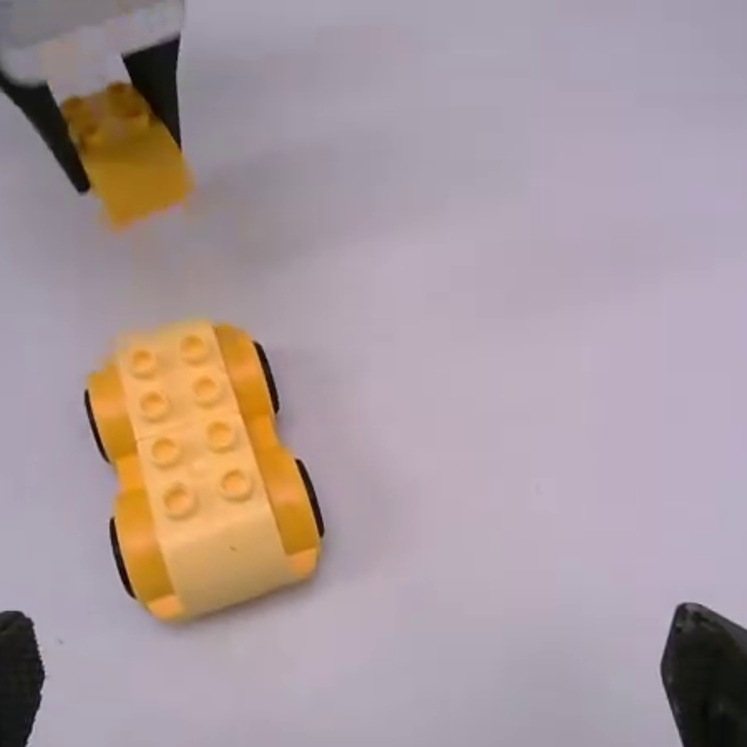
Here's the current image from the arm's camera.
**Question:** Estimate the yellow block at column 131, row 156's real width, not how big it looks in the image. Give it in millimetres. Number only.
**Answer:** 30

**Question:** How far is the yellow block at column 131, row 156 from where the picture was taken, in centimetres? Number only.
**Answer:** 21.5

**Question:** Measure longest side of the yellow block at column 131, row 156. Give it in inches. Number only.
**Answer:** 1.7

